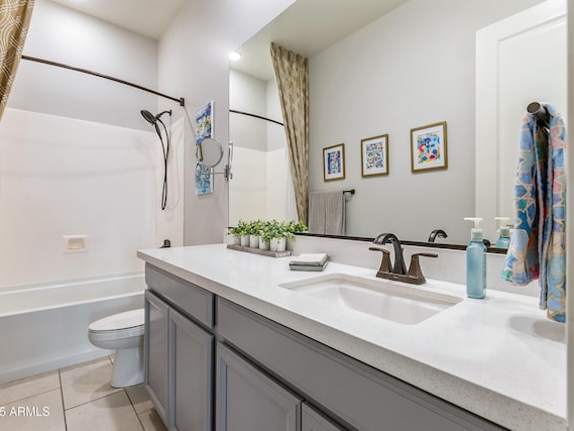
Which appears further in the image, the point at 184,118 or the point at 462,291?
the point at 184,118

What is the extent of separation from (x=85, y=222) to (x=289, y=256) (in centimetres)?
228

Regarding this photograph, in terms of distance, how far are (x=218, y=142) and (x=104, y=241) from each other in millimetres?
1688

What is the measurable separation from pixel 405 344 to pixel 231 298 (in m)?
0.55

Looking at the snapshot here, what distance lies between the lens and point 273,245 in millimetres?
1608

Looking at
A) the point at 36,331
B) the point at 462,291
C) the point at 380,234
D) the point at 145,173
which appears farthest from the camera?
the point at 145,173

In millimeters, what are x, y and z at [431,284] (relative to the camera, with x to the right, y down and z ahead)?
(463, 220, 940)

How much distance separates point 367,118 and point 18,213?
9.43 feet

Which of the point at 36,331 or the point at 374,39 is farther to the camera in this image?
the point at 36,331

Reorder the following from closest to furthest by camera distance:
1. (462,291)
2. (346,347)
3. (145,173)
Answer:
(346,347) → (462,291) → (145,173)

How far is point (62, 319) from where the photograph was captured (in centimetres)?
224

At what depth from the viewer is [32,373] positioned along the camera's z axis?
6.92 feet

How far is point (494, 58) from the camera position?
0.87 metres

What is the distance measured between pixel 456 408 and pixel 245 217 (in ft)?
5.38

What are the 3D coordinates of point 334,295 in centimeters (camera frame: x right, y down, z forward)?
(17, 29, 109)

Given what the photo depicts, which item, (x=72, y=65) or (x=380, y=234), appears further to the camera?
(x=72, y=65)

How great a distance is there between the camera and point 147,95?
10.5ft

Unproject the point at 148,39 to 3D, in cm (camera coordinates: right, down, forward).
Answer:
(-143, -183, 320)

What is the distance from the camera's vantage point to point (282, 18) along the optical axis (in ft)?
5.17

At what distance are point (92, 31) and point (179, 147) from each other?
1.37 metres

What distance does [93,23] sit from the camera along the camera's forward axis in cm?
288

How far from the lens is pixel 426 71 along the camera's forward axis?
3.39ft

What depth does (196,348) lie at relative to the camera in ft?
3.75
